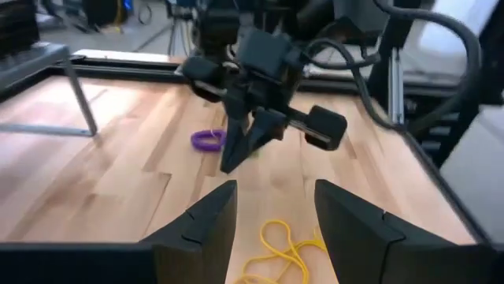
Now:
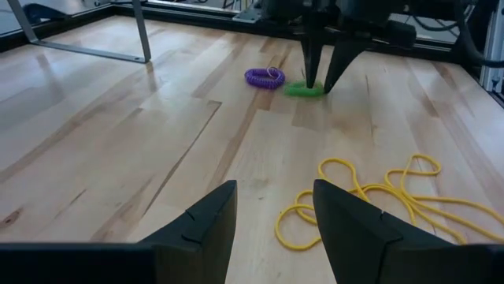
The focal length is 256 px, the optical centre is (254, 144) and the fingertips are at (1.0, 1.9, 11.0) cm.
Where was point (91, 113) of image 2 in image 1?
[44, 209]
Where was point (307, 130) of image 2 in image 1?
[250, 193]
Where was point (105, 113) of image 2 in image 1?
[58, 206]
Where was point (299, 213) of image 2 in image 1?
[246, 282]
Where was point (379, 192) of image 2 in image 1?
[309, 247]
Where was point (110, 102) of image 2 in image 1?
[62, 191]
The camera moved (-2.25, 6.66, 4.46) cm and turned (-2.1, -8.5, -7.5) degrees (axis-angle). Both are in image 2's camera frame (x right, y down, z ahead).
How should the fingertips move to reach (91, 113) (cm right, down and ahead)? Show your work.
Same point in image 1: (44, 209)
Lens distortion: small
Corrected for the turn = (44, 209) rotated by (2.1, 8.5, 7.5) degrees = (97, 171)
Disparity in y = 171 − 113 = 58 px
Pixels from centre = 171 − 144 = 27 px
Depth = (focal length × move down − pixels from centre × move ahead) ÷ disparity = (256 × 6.66 − 27 × 4.46) ÷ 58 = (1704.96 − 120.42) ÷ 58 = 1584.54 ÷ 58 = 27.3 cm
Right of the camera ≈ -17.6 cm
Down from the camera ≈ -3.3 cm
Offset = (right, down, depth) − fingertips = (-17.6, -3.3, 27.3) − (1.0, 1.9, 11.0) = (-18.6, -5.2, 16.3) cm
If I closed now, would that point be between the fingertips? no
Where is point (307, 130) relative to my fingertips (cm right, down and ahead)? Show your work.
Same point in image 1: (250, 193)
Lens distortion: small
Corrected for the turn = (250, 193) rotated by (2.1, 8.5, 7.5) degrees = (282, 185)
Disparity in y = 185 − 130 = 55 px
Pixels from centre = 185 − 144 = 41 px
Depth = (focal length × move down − pixels from centre × move ahead) ÷ disparity = (256 × 6.66 − 41 × 4.46) ÷ 55 = (1704.96 − 182.86) ÷ 55 = 1522.1 ÷ 55 = 27.7 cm
Right of the camera = (x − centre x) × depth ÷ focal length = (307 − 254) × 27.7 ÷ 256 = 5.7 cm
Down from the camera = (y − centre y) × depth ÷ focal length = (130 − 144) × 27.7 ÷ 256 = -1.5 cm
Offset = (right, down, depth) − fingertips = (5.7, -1.5, 27.7) − (1.0, 1.9, 11.0) = (4.7, -3.4, 16.7) cm
If I closed now, would that point be between the fingertips? no
